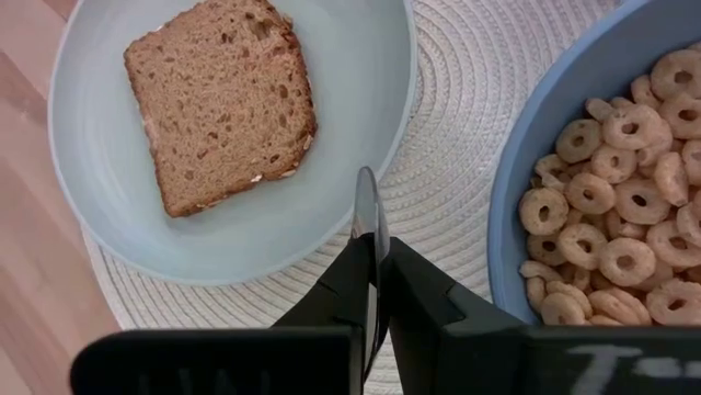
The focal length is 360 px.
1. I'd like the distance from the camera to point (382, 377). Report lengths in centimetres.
17.2 cm or so.
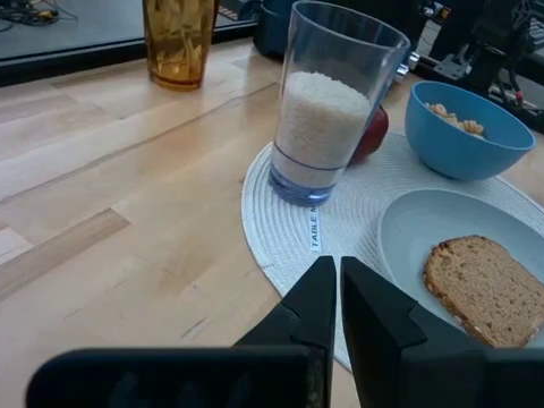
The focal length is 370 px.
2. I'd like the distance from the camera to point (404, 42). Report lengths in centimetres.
25.0 cm or so.
